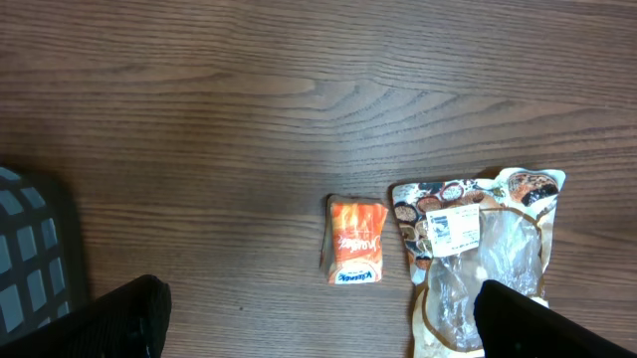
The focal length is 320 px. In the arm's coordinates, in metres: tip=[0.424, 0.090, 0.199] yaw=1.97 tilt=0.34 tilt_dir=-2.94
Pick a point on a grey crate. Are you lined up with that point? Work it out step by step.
Grey crate: at (30, 248)
Spot straight below the gripper: (303, 189)
Error right in the image ≈ -0.194 m
Error up in the image ≈ -0.031 m
Image right, in the arm's axes = (cos(yaw), sin(yaw)) = (cos(1.97), sin(1.97)) = (-0.389, 0.921)
Image up, in the arm's axes = (-sin(yaw), cos(yaw)) = (-0.921, -0.389)
Move = error right × image right + error up × image up = -0.194 × (-0.389, 0.921) + (-0.031) × (-0.921, -0.389) = (0.104, -0.167) m
Goal = tip + move = (0.424, 0.090) + (0.104, -0.167) = (0.528, -0.077) m
Length of the move = √(0.104² + (-0.167)²) = 0.197 m
Lined up (within 0.02 m)? 0.197 ≥ 0.02, so no
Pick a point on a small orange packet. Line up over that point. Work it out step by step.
Small orange packet: at (356, 253)
Spot straight below the gripper: (303, 189)
Error right in the image ≈ 0.045 m
Error up in the image ≈ -0.050 m
Image right, in the arm's axes = (cos(yaw), sin(yaw)) = (cos(1.97), sin(1.97)) = (-0.389, 0.921)
Image up, in the arm's axes = (-sin(yaw), cos(yaw)) = (-0.921, -0.389)
Move = error right × image right + error up × image up = 0.045 × (-0.389, 0.921) + (-0.050) × (-0.921, -0.389) = (0.029, 0.061) m
Goal = tip + move = (0.424, 0.090) + (0.029, 0.061) = (0.453, 0.151) m
Length of the move = √(0.029² + 0.061²) = 0.068 m
Already lined up (within 0.02 m)? 0.068 ≥ 0.02, so no
